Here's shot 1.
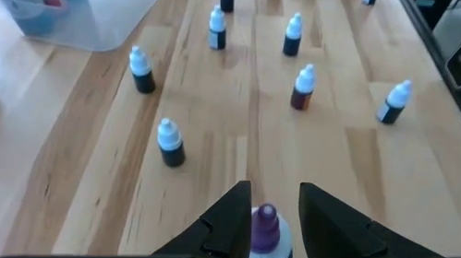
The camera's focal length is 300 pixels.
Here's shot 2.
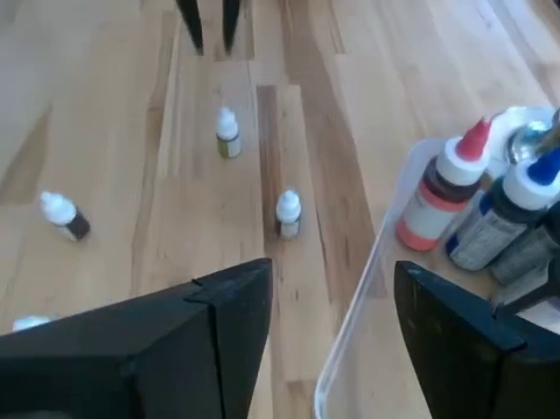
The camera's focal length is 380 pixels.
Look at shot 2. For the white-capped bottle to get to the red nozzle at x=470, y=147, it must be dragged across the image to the right.
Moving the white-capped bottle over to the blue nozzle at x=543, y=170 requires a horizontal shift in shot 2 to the right.
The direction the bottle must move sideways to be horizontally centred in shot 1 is left.
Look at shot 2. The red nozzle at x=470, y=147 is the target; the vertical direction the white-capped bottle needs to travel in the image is up.
